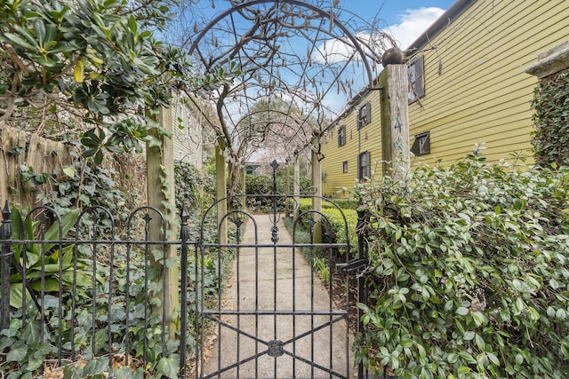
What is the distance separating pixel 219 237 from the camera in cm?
204

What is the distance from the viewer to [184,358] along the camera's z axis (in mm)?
1784

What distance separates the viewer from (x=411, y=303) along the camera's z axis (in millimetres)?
1343

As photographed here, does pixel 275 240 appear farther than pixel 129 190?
No

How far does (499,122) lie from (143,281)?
22.9ft

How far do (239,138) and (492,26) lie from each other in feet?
21.1

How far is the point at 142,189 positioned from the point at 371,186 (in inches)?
148

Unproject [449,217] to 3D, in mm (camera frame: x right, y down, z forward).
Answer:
(938, 157, 1380)

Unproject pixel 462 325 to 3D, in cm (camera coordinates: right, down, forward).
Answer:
(98, 75, 133)

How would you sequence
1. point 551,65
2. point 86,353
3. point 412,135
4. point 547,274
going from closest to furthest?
point 547,274 → point 86,353 → point 551,65 → point 412,135

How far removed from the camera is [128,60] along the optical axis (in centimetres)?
115

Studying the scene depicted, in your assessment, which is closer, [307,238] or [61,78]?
[61,78]

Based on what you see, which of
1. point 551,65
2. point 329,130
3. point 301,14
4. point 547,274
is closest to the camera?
point 547,274

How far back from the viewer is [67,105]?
6.28ft

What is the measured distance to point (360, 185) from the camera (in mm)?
1655

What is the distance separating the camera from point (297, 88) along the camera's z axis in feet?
11.5

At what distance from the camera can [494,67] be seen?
534 cm

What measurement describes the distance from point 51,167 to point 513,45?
7.85m

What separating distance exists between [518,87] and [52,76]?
22.9 ft

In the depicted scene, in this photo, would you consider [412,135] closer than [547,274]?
No

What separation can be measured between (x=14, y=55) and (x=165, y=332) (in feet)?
6.20

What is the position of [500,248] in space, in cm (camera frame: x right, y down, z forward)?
(121, 33, 135)

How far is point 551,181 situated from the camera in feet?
5.21
